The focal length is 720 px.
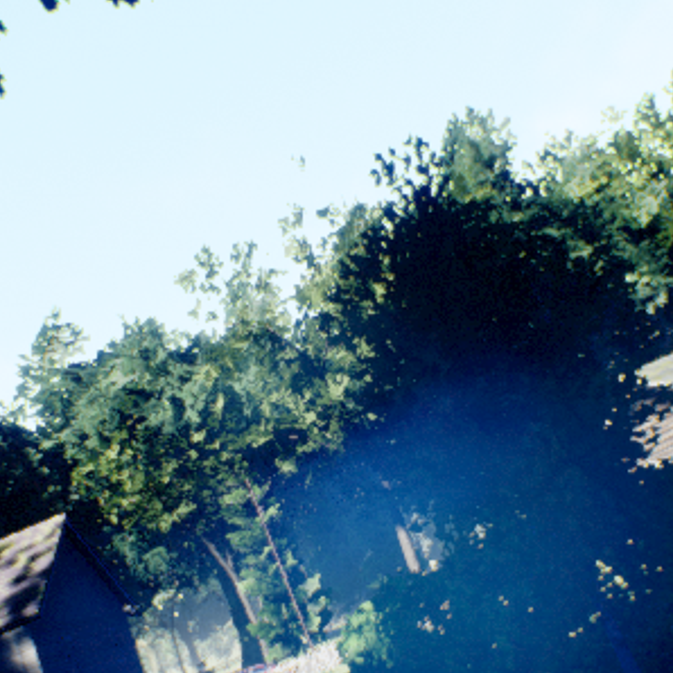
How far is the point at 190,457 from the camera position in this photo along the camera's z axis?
227 feet

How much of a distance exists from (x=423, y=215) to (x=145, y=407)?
199ft

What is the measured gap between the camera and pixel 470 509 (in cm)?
1150

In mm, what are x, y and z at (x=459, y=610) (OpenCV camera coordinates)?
(1945, 4373, 11010)

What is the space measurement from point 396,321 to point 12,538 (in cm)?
2645

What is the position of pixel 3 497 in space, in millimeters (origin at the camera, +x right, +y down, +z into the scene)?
(-31469, 15410, 66012)

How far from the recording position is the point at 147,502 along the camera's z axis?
6268 centimetres

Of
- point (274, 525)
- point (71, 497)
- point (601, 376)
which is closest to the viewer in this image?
point (601, 376)

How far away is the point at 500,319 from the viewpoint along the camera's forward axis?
10.9m

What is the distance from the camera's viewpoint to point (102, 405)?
68.6 metres

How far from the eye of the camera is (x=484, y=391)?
10.9 metres

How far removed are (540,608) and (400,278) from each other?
5734mm

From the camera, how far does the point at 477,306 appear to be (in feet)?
36.9

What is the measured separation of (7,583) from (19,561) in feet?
4.79

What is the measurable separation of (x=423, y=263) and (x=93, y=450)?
61.2 metres

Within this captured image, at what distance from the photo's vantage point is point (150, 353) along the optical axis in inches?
2711

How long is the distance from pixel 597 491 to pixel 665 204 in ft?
216

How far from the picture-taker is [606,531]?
9.28 m

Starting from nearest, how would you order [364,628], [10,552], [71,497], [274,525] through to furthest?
1. [364,628]
2. [10,552]
3. [274,525]
4. [71,497]

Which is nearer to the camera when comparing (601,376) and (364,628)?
(601,376)

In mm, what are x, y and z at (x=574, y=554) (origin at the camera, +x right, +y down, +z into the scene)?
(3290, 3046, 9755)

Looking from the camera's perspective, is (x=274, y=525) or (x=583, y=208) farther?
(x=583, y=208)

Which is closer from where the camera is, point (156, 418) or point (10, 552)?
point (10, 552)
